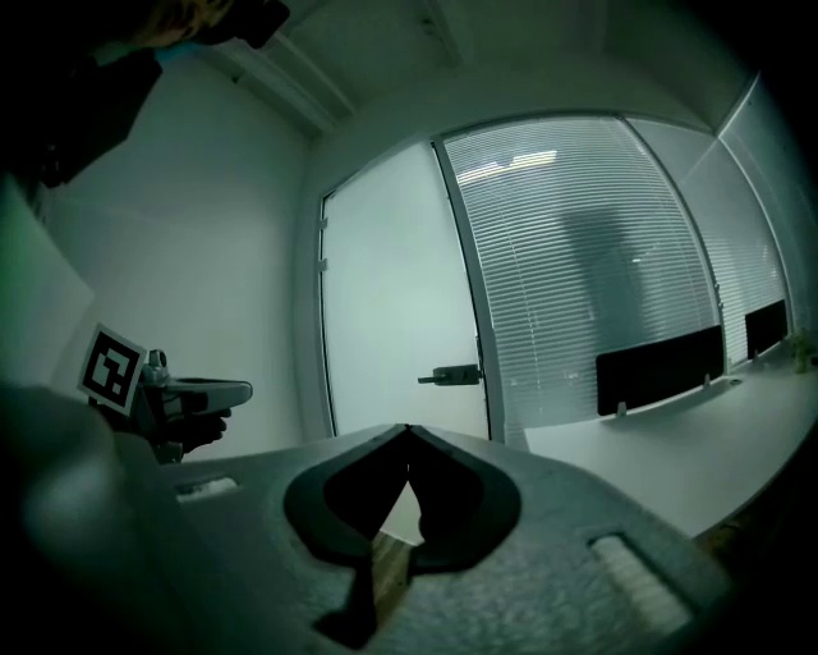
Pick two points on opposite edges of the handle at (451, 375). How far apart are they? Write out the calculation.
Physical span ~ 23.2 cm
Edge pixels: (418, 378), (482, 373)
Span in the image = sqrt((482 - 418)**2 + (378 - 373)**2) = 64 px
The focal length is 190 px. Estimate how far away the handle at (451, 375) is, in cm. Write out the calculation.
Depth = focal length * physical span / span in the image = 190 * 23.2 / 64 = 68.9 cm
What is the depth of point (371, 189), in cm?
104.8
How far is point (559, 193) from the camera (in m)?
0.64
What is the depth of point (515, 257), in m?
0.71
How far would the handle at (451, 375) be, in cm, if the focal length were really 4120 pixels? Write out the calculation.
Depth = focal length * physical span / span in the image = 4120 * 23.2 / 64 = 1493.5 cm
